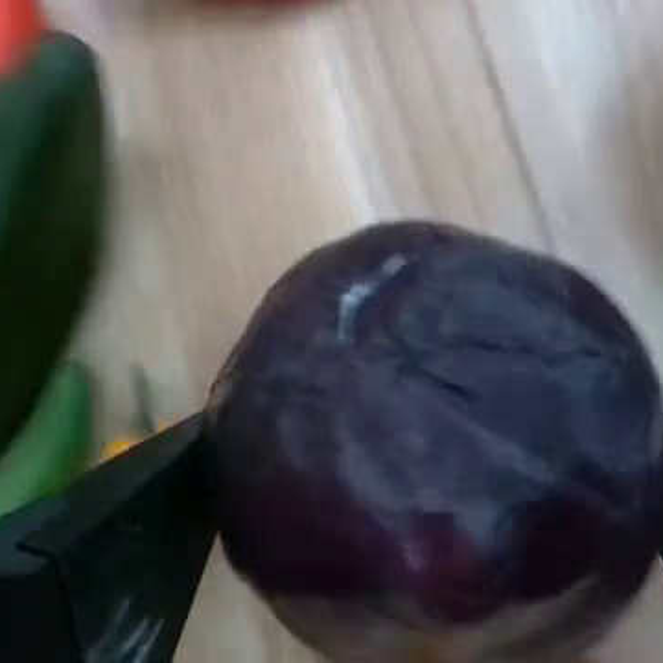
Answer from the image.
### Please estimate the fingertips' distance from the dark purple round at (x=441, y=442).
1.6 inches

